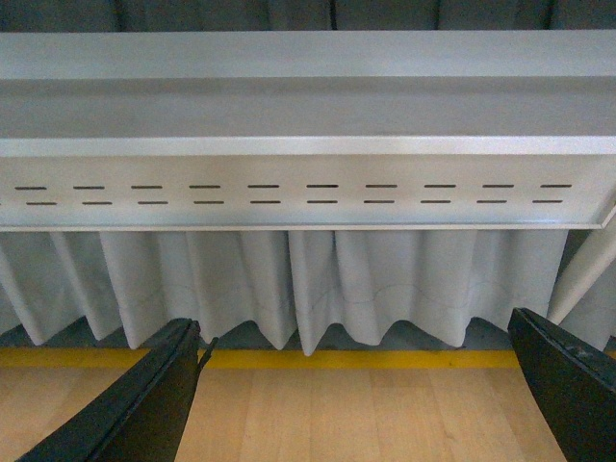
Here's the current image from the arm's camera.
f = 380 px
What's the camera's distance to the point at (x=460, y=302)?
72.7cm
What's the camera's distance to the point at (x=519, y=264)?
72.1cm
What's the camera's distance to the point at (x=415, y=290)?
78.4cm
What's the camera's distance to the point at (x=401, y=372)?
79.2cm
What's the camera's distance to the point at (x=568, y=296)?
70.5cm
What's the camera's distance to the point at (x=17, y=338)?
87.3cm
